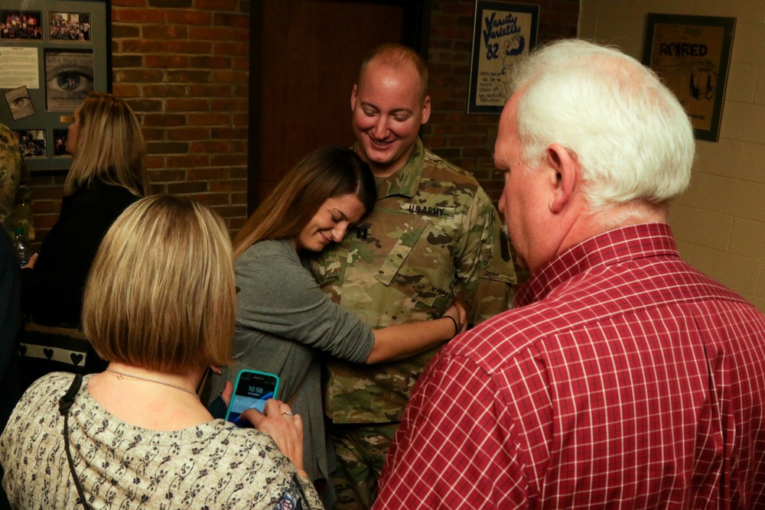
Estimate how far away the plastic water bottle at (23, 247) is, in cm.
344.5
